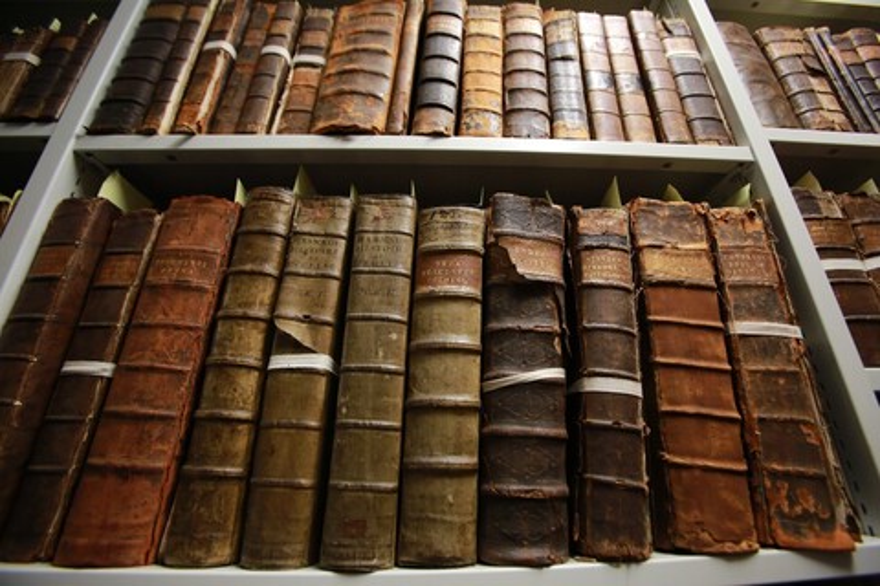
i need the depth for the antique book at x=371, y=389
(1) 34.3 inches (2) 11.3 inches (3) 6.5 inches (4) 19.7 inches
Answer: 4
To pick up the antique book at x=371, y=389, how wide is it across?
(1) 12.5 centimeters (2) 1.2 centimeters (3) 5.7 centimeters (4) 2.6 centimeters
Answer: 3
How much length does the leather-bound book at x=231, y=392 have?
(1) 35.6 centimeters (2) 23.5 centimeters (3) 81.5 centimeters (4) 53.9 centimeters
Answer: 1
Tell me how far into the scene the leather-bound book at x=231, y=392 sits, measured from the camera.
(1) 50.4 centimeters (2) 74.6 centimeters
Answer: 1
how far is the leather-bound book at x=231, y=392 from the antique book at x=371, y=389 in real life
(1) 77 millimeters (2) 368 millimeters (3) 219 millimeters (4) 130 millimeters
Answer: 4
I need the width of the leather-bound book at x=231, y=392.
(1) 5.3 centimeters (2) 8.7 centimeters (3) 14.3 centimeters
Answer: 1
